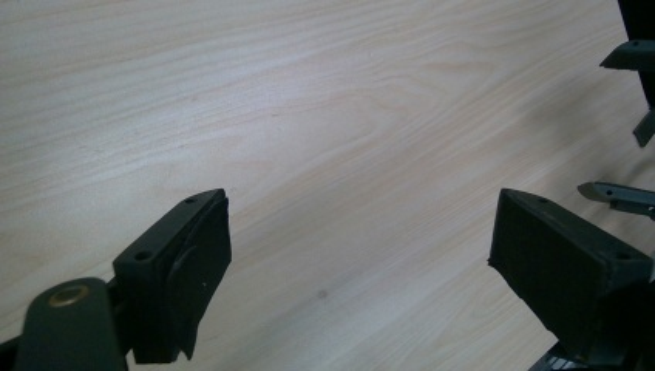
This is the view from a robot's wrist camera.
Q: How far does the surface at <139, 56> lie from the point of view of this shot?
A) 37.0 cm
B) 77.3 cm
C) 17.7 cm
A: C
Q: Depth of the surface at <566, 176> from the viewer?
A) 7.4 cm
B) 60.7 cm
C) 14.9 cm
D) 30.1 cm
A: D
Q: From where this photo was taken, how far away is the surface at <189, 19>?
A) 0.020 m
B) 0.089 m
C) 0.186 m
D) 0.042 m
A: C
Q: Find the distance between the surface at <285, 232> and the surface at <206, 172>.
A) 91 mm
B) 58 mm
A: B
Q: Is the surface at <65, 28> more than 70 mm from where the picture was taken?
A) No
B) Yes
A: B
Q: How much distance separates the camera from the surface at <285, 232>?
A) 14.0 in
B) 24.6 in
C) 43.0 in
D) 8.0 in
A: D
